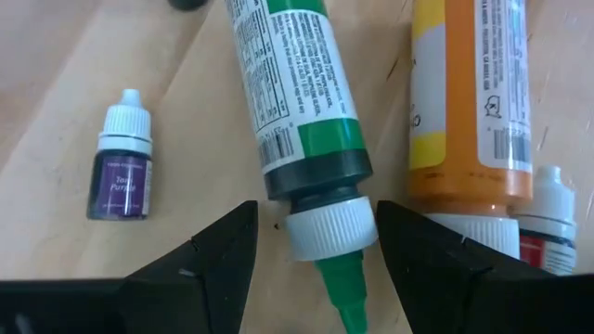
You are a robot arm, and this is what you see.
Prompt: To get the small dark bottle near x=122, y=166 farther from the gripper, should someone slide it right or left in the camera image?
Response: left

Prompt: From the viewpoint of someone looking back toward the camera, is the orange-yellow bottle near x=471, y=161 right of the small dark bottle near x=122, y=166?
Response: no

